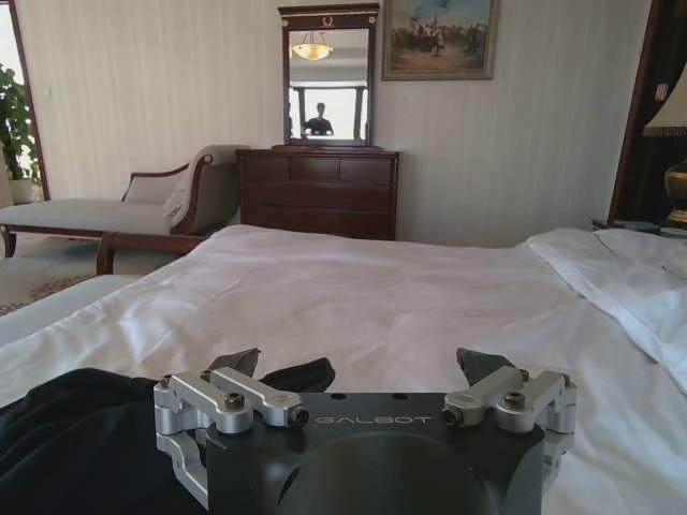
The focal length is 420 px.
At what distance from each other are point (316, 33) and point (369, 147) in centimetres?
91.0

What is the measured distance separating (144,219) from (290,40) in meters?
1.710

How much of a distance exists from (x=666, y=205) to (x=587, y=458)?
3.001 m

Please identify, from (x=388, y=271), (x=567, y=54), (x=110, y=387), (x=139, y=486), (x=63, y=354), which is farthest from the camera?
(x=567, y=54)

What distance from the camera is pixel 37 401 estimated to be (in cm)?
51.4

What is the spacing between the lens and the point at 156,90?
11.286 feet

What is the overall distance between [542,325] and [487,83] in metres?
2.696

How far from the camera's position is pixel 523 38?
2870 mm

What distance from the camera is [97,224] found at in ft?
10.071

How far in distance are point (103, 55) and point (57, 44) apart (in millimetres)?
425

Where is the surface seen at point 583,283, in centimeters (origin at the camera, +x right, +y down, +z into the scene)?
(57.4, 5.4, 97.9)

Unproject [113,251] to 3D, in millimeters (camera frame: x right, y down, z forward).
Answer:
(-898, -36, 1665)

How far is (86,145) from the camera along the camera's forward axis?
12.077ft

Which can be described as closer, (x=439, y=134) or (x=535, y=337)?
(x=535, y=337)

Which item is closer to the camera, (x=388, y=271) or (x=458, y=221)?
(x=388, y=271)

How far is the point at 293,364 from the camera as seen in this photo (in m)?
0.657

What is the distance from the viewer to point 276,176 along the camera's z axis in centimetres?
298.0

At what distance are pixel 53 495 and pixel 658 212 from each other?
11.322 ft

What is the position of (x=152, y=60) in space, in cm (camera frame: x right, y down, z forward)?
(-150.4, -162.4, 337.6)

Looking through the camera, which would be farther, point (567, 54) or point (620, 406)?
point (567, 54)

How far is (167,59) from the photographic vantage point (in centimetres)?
335.2

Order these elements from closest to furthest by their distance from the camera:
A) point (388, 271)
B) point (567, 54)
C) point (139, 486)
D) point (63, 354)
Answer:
point (139, 486) < point (63, 354) < point (388, 271) < point (567, 54)

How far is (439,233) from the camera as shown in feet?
10.963
